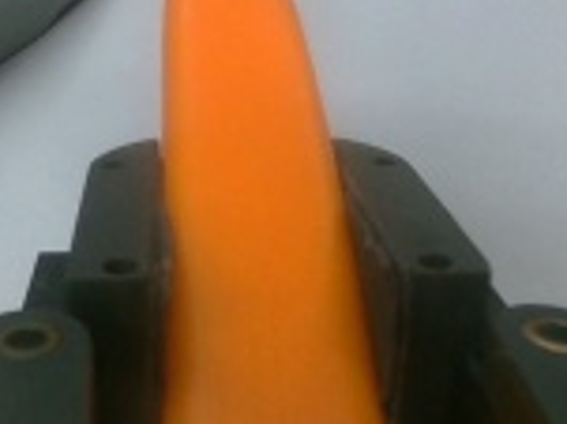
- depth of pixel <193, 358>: 3.2 inches
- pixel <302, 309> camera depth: 3.3 inches
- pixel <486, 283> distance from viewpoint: 3.1 inches
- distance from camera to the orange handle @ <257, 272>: 3.4 inches
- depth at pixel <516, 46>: 8.7 inches
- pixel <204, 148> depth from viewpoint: 3.7 inches
